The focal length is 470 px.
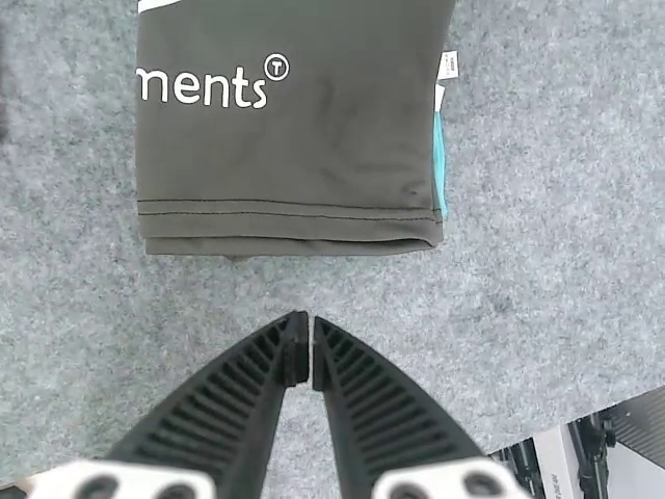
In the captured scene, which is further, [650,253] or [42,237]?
[650,253]

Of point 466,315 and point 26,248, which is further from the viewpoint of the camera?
point 466,315

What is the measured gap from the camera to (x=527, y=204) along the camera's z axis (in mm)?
306

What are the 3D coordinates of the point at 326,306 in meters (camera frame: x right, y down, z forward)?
(-0.010, 0.034, 0.286)

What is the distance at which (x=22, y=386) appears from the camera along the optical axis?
25.5cm

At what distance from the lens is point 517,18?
0.286 metres

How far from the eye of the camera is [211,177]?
0.226m

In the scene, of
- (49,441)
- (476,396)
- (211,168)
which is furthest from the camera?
(476,396)

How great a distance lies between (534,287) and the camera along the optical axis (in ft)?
1.038

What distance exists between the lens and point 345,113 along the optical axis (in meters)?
0.232

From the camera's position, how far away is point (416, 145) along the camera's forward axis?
0.240 meters

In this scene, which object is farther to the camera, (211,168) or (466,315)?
(466,315)

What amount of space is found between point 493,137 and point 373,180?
0.102 metres

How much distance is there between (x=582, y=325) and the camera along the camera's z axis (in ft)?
1.076

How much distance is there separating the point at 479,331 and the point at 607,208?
121mm

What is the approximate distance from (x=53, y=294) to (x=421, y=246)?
0.648 feet

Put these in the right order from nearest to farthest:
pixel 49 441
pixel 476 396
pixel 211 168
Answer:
pixel 211 168, pixel 49 441, pixel 476 396

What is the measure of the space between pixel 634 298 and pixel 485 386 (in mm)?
125

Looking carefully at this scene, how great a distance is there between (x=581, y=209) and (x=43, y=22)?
0.332m

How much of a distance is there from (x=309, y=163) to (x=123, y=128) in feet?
0.335

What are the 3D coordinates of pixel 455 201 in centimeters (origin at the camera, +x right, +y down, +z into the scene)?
(7.1, -3.1, 29.6)

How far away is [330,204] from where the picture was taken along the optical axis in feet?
0.772

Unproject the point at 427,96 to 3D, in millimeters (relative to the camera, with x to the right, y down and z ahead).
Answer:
(42, -77, 235)
